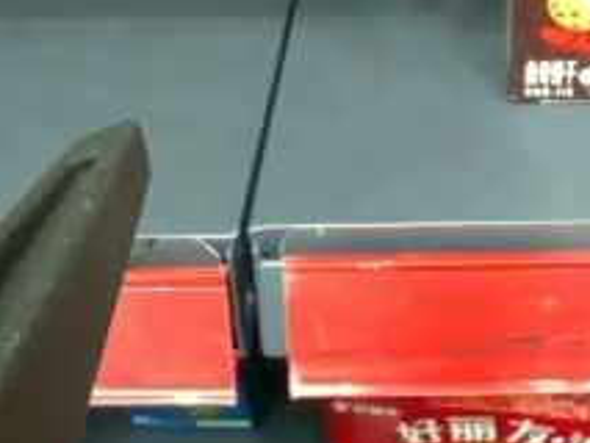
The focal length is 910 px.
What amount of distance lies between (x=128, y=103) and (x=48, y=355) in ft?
0.742

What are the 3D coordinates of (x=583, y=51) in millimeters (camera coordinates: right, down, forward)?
(90, -53, 272)

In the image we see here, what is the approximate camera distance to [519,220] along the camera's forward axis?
245 millimetres

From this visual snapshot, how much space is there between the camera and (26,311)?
9.5 centimetres

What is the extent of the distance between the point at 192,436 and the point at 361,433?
0.494 feet

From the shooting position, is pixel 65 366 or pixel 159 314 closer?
pixel 65 366

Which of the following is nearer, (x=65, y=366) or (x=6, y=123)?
(x=65, y=366)

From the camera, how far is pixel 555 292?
0.244 metres

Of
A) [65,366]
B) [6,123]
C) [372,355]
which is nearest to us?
[65,366]

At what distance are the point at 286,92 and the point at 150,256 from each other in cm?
7.9

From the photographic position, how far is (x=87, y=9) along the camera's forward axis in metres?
0.367

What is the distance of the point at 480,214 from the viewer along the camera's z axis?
25.0 centimetres

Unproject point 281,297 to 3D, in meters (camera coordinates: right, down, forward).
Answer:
(-0.003, 0.021, 0.257)

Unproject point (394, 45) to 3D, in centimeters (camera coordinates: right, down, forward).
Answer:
(3.7, -6.3, 32.4)

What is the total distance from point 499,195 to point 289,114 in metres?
0.079

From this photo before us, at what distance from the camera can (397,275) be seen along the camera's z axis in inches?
9.80

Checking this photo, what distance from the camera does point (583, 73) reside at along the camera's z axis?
0.910 ft

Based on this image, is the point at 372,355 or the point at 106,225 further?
the point at 372,355

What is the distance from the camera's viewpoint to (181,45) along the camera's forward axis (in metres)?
0.340

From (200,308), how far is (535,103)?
0.124 m

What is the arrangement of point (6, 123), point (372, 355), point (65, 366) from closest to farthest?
point (65, 366), point (372, 355), point (6, 123)

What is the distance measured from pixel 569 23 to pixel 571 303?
3.40 inches

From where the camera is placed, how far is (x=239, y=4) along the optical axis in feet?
1.177
